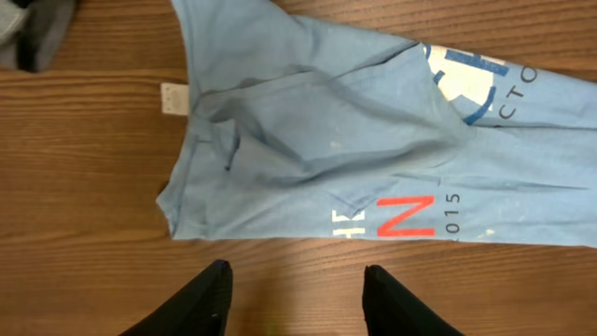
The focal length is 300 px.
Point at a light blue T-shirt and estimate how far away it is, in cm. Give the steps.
Pixel: (347, 145)
Edges: (377, 238), (380, 34)
Apparent size = sqrt((380 - 377)**2 + (238 - 34)**2) = 204 px
Physical size ~ 19.8 cm
Depth = focal length * physical size / apparent size = 300 * 19.8 / 204 = 29.1 cm
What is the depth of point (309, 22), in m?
0.24
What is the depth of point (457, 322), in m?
0.38
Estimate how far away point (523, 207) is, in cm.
30.9
